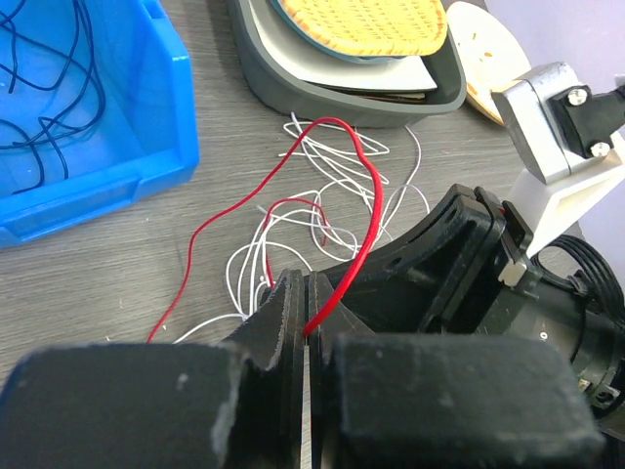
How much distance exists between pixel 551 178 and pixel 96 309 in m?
0.26

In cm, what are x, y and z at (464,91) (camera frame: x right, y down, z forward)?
(16.1, -15.4, 40.5)

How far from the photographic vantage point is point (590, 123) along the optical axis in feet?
0.43

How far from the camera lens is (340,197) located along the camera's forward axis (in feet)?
1.20

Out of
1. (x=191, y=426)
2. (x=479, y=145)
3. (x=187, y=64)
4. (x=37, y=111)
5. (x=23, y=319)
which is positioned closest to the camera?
(x=191, y=426)

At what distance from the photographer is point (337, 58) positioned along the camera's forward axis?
0.37 m

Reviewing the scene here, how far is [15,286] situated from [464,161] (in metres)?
0.46

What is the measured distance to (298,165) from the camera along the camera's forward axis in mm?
353

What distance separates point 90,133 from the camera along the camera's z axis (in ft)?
0.89

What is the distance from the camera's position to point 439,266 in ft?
0.54

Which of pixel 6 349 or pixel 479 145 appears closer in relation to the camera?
pixel 6 349

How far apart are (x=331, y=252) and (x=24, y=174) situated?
231 millimetres

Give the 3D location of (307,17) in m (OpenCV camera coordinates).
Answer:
(-0.005, -0.179, 0.310)

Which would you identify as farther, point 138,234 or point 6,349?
point 138,234

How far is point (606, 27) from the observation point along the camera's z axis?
21.21 inches

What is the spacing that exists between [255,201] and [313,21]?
0.516ft

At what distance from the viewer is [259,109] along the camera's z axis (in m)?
0.35

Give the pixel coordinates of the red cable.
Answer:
(375, 206)
